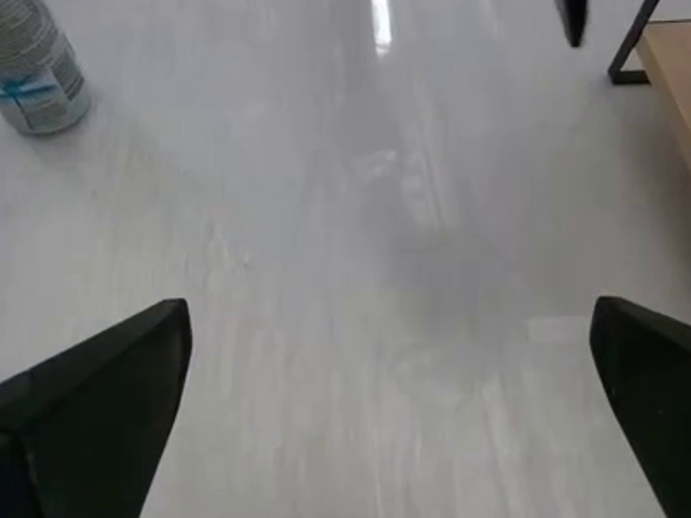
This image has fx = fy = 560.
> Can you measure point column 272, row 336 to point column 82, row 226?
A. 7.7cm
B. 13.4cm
B.
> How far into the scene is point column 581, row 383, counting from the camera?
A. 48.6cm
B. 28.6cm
B.
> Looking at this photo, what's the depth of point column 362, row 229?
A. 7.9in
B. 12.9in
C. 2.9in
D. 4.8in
B.
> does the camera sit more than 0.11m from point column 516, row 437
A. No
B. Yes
B.
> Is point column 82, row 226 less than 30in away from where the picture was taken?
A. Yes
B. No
A.
